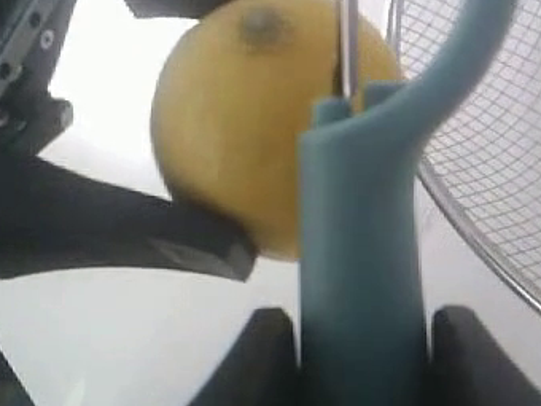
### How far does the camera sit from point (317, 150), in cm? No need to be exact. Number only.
11

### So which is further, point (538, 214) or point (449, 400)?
point (538, 214)

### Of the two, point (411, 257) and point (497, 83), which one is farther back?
point (497, 83)

